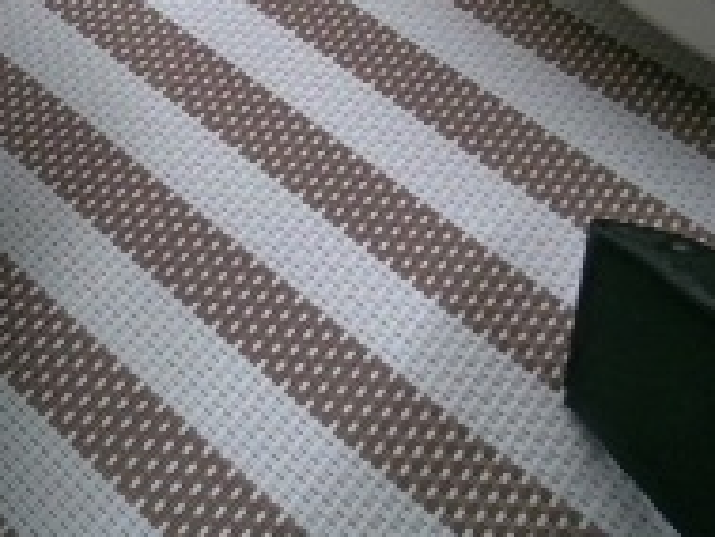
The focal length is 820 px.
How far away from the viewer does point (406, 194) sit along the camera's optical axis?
0.118 meters

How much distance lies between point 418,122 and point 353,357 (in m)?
0.038

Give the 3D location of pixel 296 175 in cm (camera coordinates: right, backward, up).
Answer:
(-0.9, -11.6, 1.3)

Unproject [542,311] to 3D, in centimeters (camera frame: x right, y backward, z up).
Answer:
(2.3, -11.4, -0.5)

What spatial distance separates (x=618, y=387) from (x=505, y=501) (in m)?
0.024

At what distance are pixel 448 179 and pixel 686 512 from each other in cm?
5.6

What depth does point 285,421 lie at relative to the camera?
10.1 centimetres

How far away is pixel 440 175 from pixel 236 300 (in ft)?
0.115

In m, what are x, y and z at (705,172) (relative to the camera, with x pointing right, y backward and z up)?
(0.048, -0.128, 0.014)

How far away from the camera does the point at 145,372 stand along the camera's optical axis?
0.100 meters

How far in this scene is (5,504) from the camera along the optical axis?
0.091m

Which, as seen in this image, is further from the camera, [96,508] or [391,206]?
[391,206]

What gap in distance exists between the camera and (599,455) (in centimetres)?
10.6

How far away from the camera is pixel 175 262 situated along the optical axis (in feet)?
0.353

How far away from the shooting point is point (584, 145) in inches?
4.99

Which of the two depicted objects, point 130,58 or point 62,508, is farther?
point 130,58

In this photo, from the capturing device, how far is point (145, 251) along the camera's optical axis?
0.107 metres

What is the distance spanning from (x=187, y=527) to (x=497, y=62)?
8.3 centimetres

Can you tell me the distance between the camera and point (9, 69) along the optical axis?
0.382 feet

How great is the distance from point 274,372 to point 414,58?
2.19 inches
